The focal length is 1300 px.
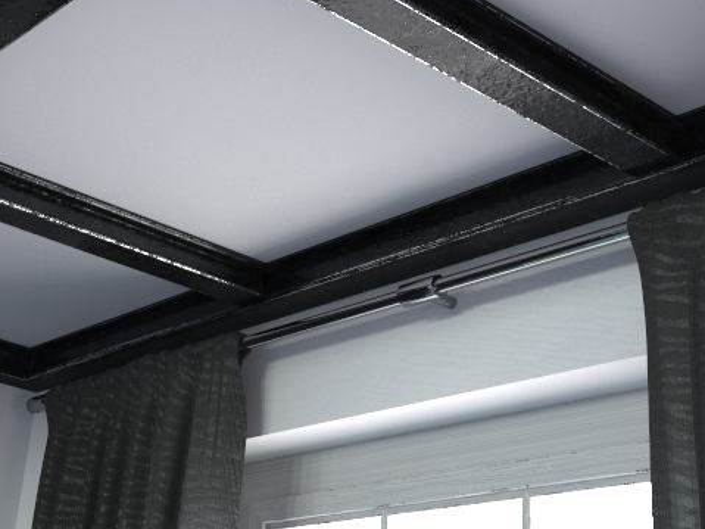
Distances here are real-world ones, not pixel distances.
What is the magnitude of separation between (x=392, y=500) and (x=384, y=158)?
2.10 ft

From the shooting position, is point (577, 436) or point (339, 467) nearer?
point (577, 436)

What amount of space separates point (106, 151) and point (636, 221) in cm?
81

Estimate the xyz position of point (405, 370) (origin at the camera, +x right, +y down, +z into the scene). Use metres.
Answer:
(0.09, 0.17, 2.18)

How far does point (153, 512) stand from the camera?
2.37 meters

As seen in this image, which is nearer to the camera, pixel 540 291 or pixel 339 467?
pixel 540 291

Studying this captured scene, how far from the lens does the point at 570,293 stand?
6.43 feet

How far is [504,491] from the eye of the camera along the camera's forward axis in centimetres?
211

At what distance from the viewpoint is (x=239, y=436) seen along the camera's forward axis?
235 centimetres

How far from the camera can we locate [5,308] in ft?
9.09

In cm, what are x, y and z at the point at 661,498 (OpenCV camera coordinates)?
(38, 29, 164)

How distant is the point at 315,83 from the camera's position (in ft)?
5.82

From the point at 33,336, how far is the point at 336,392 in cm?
96

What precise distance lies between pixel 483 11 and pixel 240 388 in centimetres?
104

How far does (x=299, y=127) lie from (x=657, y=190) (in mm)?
517

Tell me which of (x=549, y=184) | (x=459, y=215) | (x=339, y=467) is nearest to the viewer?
(x=549, y=184)

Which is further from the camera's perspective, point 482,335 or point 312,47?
point 482,335

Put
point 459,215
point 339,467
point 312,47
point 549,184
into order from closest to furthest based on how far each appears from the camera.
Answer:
point 312,47 < point 549,184 < point 459,215 < point 339,467

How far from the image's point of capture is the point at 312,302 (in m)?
2.38

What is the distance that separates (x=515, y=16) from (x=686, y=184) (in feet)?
1.31

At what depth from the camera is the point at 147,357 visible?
2595mm

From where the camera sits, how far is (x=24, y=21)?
1519 millimetres

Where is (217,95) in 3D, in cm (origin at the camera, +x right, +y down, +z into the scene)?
(-19, -24, 182)
